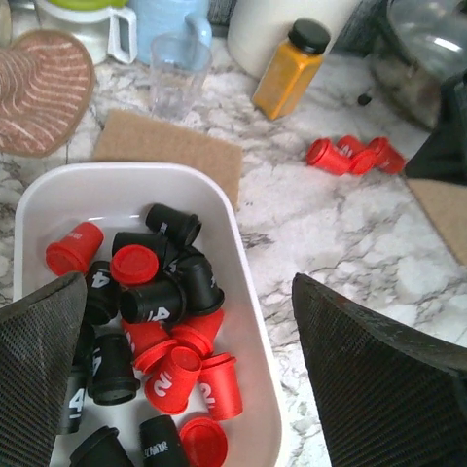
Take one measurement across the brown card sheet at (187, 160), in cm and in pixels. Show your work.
True size ≈ 14.9 cm
Edge pixels: (103, 131), (239, 178)
Apparent size = √((239 - 103)² + (178 - 131)²) = 144 px
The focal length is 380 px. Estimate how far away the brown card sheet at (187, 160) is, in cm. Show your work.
Depth = focal length × true size / apparent size = 380 × 14.9 / 144 = 39.3 cm
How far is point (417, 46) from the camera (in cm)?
58.6
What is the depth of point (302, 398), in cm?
31.5
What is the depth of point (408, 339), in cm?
8.3
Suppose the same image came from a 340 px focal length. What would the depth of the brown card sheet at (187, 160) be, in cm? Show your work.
Depth = focal length × true size / apparent size = 340 × 14.9 / 144 = 35.2 cm
